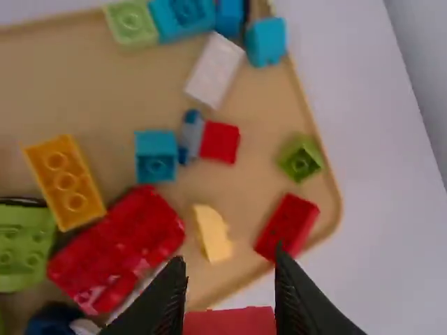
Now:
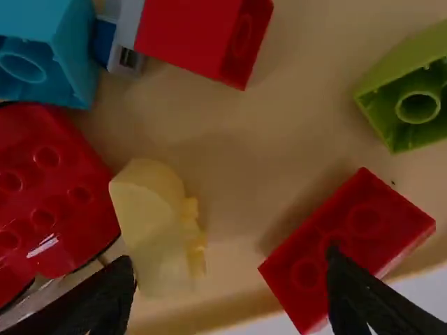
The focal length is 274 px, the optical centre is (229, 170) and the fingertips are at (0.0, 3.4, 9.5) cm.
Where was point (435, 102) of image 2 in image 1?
[305, 163]
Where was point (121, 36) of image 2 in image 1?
[191, 152]
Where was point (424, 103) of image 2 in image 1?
[302, 164]
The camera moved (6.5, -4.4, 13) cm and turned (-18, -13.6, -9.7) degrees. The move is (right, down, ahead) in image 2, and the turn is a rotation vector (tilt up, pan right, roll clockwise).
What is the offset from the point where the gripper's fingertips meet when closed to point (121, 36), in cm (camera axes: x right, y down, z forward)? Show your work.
Match in image 1: (191, 152)
Lens distortion: small
Corrected for the turn = (191, 152) rotated by (18, 13.6, 9.7) degrees = (268, 60)
Disparity in x = 268 − 121 = 147 px
Pixels from centre = 268 − 229 = 39 px
Depth = (focal length × move right − pixels from centre × move ahead) ÷ disparity = (274 × 6.5 − 39 × 13) ÷ 147 = (1781 − 507) ÷ 147 = 1274 ÷ 147 = 8.7 cm
Right of the camera = (x − centre x) × depth ÷ focal length = (121 − 229) × 8.7 ÷ 274 = -3.4 cm
Down from the camera = (y − centre y) × depth ÷ focal length = (36 − 170) × 8.7 ÷ 274 = -4.3 cm
From the fingertips = (right, down, depth) − fingertips = (-3.4, -4.3, 8.7) − (0.0, 3.4, 9.5) = (-3.4, -7.7, -0.8) cm
Is that point where the fingertips would close? no
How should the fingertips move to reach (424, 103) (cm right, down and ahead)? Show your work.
Match in image 1: (302, 164)
Lens distortion: small
Corrected for the turn = (302, 164) rotated by (18, 13.6, 9.7) degrees = (392, 90)
Disparity in x = 392 − 424 = -32 px
Pixels from centre = 392 − 229 = 163 px
Depth = (focal length × move right − pixels from centre × move ahead) ÷ disparity = (274 × 6.5 − 163 × 13) ÷ (-32) = (1781 − 2119) ÷ (-32) = -338 ÷ (-32) = 10.6 cm
Right of the camera ≈ 7.7 cm
Down from the camera ≈ -2.6 cm
From the fingertips = (right, down, depth) − fingertips = (7.7, -2.6, 10.6) − (0.0, 3.4, 9.5) = (7.7, -6.0, 1.1) cm
Is that point where the fingertips would close? no
